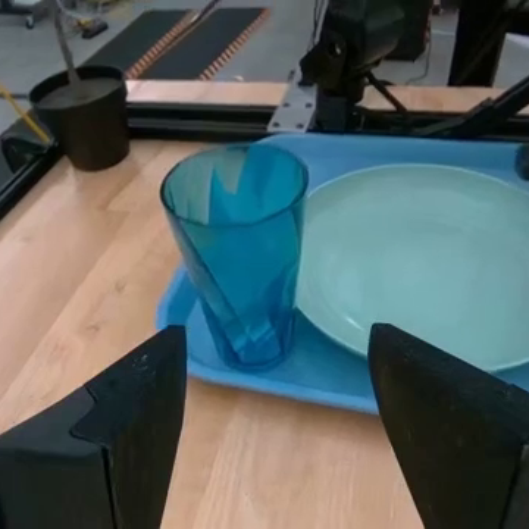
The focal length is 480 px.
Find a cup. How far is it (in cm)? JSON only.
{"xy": [234, 188], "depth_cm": 32.8}
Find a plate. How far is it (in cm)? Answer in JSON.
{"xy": [447, 256], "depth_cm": 42.8}
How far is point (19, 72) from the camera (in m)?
3.332
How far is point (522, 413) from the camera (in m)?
0.064
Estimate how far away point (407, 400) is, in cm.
8.5
